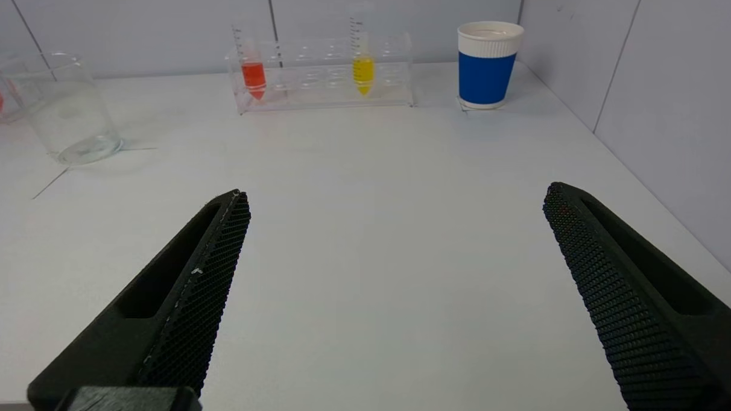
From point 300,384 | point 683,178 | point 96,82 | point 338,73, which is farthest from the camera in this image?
point 96,82

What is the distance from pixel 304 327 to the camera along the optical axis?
0.832ft

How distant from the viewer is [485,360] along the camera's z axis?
228mm

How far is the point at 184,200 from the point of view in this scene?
1.235 ft

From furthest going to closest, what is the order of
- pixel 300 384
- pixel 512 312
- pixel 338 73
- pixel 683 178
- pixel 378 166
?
pixel 338 73
pixel 378 166
pixel 683 178
pixel 512 312
pixel 300 384

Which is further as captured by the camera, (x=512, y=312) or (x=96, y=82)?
(x=96, y=82)

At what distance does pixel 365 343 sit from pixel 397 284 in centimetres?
5.2

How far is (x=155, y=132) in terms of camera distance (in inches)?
19.72

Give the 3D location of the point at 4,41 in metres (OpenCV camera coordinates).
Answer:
(-0.593, -0.269, 0.651)

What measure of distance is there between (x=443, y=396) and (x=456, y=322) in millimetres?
51

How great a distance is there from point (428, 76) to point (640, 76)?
0.302 m

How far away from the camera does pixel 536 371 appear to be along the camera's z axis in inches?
8.70

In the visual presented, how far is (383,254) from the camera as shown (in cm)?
30.4

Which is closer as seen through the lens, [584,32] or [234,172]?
[234,172]

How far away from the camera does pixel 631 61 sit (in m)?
0.373

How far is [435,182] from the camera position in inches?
14.87

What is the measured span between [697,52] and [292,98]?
1.427ft

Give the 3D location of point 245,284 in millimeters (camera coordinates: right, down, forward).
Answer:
(-88, 58, 287)

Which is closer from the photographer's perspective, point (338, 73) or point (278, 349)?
point (278, 349)

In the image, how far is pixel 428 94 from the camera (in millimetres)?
553

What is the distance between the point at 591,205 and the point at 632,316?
0.034 meters

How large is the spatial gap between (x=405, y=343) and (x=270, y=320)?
0.296ft

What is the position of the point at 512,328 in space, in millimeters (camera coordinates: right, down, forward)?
(93, 78, 245)
